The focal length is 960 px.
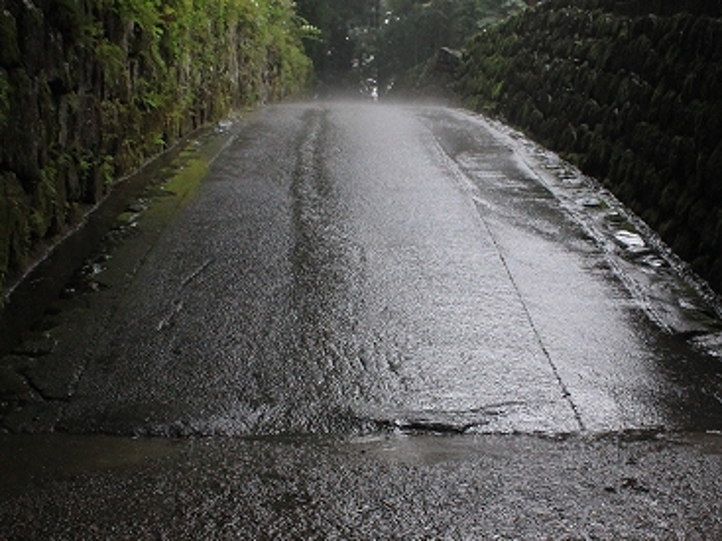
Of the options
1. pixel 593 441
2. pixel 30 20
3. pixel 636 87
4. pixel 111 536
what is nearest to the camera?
pixel 111 536

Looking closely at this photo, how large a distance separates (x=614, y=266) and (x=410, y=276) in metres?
1.53

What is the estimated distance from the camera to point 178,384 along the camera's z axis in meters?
4.83

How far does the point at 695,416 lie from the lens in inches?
181

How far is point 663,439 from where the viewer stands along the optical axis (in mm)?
4321

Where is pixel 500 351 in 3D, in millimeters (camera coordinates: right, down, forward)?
(772, 445, 5290)

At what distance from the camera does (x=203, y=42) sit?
12.3m

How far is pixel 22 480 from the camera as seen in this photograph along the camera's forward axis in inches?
149

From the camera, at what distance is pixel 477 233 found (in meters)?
7.49

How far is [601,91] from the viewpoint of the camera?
33.4 feet

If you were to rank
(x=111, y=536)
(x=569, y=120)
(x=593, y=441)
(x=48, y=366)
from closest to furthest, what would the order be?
(x=111, y=536) < (x=593, y=441) < (x=48, y=366) < (x=569, y=120)

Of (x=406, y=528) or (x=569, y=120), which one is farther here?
(x=569, y=120)

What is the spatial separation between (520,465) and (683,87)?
473 cm

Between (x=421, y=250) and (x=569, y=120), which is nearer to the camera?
(x=421, y=250)

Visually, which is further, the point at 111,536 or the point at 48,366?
the point at 48,366

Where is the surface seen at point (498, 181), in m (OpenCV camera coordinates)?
(1.35, -0.87, 9.42)

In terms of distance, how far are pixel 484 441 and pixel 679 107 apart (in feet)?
14.5

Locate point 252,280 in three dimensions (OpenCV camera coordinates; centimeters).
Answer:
(-70, 6, 631)

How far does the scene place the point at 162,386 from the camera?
190 inches

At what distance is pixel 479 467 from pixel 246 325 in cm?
204

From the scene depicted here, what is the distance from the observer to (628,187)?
8.49 meters

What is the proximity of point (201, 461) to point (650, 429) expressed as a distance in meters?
2.05

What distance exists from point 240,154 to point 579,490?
7.56m
